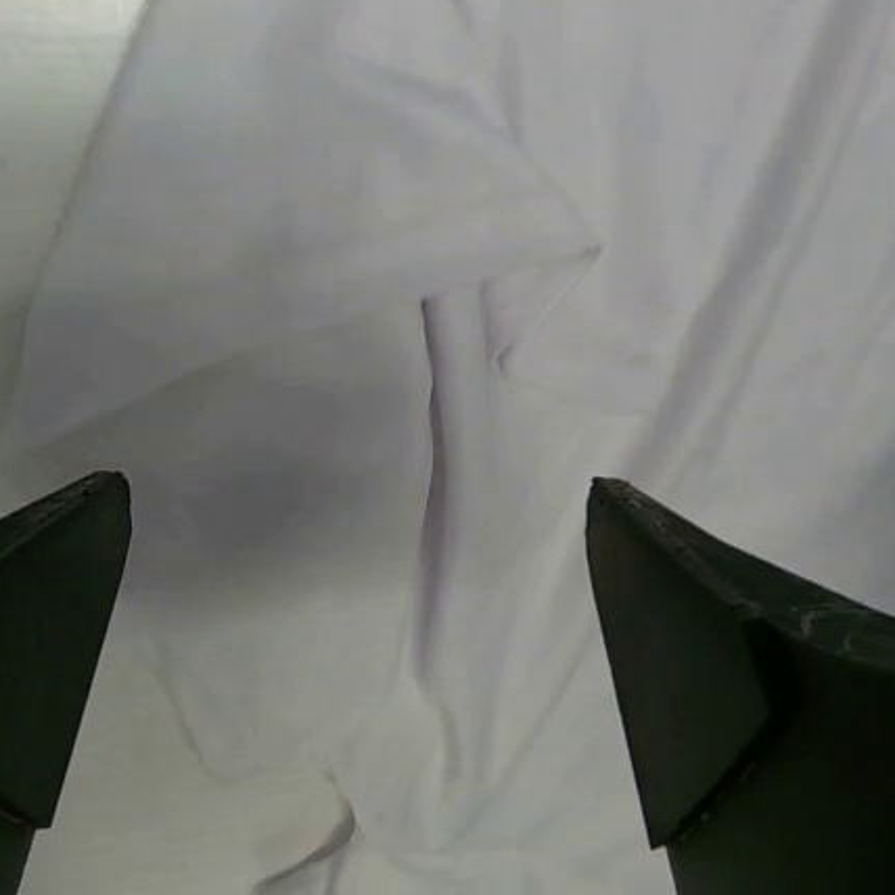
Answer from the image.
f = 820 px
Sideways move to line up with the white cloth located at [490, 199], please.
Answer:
1.4 inches right.
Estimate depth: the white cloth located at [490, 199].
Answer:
About 9.7 inches.
